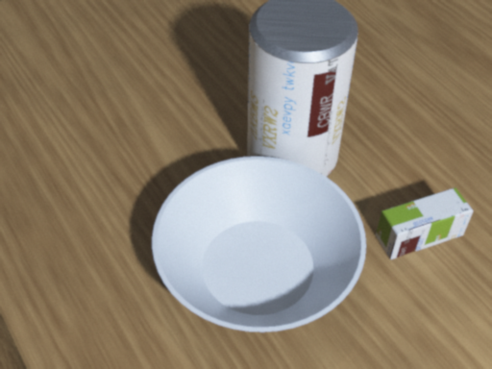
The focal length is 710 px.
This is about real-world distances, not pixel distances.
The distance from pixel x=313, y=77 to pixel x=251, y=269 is 12.7 centimetres.
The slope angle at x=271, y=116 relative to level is 90 deg.
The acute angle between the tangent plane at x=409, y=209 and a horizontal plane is 0 deg.
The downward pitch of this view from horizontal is 50 deg.
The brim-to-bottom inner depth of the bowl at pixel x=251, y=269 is 3.3 centimetres.
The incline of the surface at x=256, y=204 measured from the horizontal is 50 deg.
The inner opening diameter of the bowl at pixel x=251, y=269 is 12.3 centimetres.
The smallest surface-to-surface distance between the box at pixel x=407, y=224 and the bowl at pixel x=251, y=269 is 2.3 centimetres.
